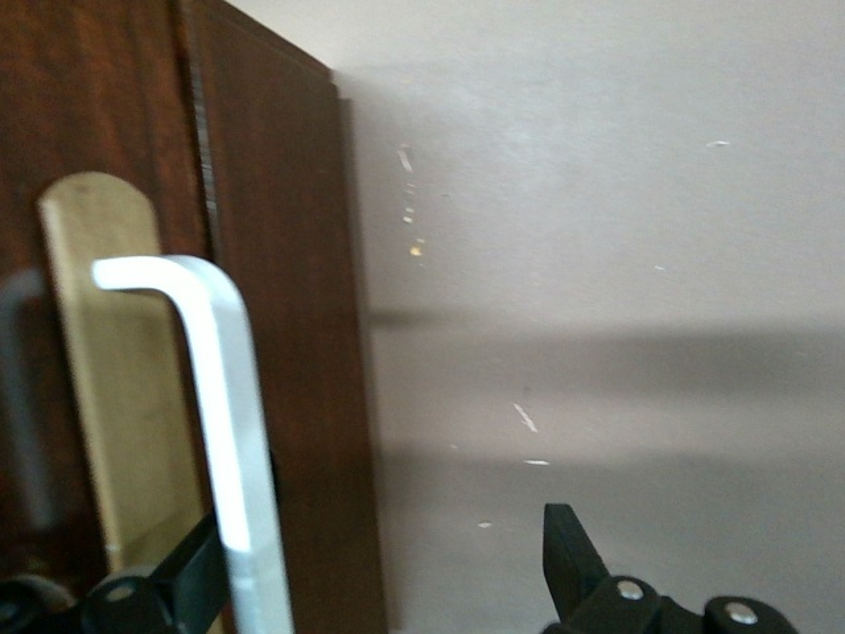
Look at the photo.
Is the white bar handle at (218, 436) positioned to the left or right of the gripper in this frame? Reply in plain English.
To center on the white bar handle at (218, 436), the arm must translate left.
